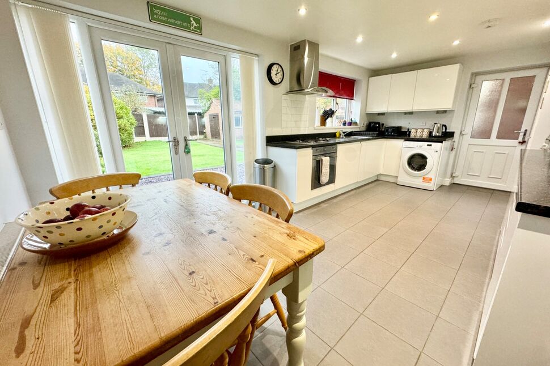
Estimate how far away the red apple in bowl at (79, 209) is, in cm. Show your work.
Endpoints: (71, 216), (86, 203)
Real size ~ 6.6 cm
Apparent size = sqrt((86 - 71)**2 + (216 - 203)**2) = 20 px
Focal length ~ 220 px
Distance from the camera = focal length * real size / apparent size = 220 * 6.6 / 20 = 72.6 cm
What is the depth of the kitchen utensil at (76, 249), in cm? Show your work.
Endpoints: (21, 246), (138, 218)
Real size ~ 38.0 cm
Apparent size = sqrt((138 - 21)**2 + (246 - 218)**2) = 120 px
Distance from the camera = focal length * real size / apparent size = 220 * 38.0 / 120 = 69.7 cm
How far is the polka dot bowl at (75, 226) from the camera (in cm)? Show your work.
Endpoints: (17, 223), (130, 199)
Real size ~ 37.6 cm
Apparent size = sqrt((130 - 17)**2 + (223 - 199)**2) = 116 px
Distance from the camera = focal length * real size / apparent size = 220 * 37.6 / 116 = 71.3 cm
